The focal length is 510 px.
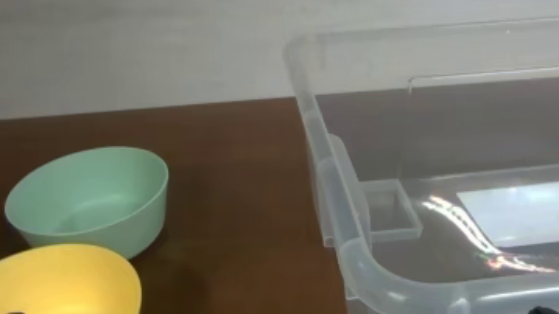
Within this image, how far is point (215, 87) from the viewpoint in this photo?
0.617 meters

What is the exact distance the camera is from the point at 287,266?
0.359 metres

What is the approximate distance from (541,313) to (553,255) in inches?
11.74

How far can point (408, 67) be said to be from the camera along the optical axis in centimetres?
38.9

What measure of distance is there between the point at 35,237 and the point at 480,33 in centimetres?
34.7

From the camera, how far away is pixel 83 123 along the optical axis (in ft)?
1.956

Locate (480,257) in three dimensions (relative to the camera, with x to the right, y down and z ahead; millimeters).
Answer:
(140, 70, 350)

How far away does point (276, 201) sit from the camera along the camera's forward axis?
432 mm

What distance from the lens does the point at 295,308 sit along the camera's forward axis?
1.064 feet

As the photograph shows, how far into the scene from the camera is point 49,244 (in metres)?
0.328

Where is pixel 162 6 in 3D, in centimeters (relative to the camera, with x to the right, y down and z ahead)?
(-13.1, -16.8, 56.8)

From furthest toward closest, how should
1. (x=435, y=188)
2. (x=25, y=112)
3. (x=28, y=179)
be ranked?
(x=25, y=112) → (x=435, y=188) → (x=28, y=179)

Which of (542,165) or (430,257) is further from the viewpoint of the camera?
(542,165)

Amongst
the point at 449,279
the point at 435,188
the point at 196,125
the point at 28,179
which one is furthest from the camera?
the point at 196,125

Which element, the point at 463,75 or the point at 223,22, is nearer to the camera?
the point at 463,75

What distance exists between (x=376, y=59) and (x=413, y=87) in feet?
0.131

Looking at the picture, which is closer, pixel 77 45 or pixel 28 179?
pixel 28 179

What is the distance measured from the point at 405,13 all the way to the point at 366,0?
0.162ft

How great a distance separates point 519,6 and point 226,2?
0.342 m

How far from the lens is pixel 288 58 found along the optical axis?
0.352 m

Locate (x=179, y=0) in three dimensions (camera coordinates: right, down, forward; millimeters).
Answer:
(-111, -175, 565)

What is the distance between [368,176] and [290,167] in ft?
0.258

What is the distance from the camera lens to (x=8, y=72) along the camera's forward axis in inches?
23.45
